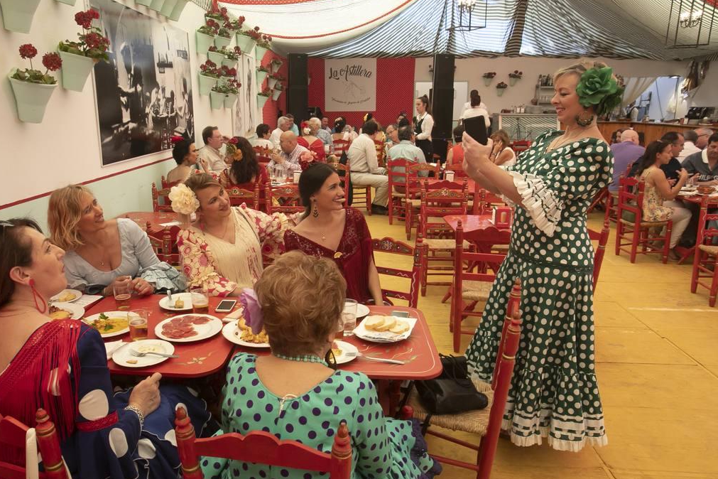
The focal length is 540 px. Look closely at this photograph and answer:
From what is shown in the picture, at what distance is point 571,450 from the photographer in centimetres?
280

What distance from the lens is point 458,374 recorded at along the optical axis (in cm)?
248

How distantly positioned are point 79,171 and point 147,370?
299cm

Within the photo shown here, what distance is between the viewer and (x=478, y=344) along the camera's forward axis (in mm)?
2961

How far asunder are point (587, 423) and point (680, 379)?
151cm

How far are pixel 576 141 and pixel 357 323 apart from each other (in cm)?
125

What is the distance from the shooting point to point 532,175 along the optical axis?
2476 millimetres

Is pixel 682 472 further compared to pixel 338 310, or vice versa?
pixel 682 472

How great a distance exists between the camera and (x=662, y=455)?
2.99 metres

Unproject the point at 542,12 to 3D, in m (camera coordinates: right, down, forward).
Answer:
(5.07, -6.31, 15.74)

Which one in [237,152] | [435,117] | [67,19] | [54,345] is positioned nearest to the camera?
[54,345]

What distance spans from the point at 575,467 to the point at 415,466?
56.7 inches

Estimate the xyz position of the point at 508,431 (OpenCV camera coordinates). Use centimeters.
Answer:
(79, 102, 292)

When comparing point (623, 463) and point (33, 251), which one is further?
point (623, 463)

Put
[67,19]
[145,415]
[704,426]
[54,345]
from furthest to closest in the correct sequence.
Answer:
[67,19] > [704,426] > [145,415] > [54,345]

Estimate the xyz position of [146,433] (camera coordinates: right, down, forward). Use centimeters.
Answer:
(-72, 65, 174)

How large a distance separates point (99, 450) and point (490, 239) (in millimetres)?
3131

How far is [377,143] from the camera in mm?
10916

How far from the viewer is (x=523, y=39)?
53.7ft

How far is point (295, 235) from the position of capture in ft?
10.0

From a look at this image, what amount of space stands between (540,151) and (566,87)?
0.99ft

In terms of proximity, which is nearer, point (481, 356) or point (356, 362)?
point (356, 362)

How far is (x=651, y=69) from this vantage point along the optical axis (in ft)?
55.4
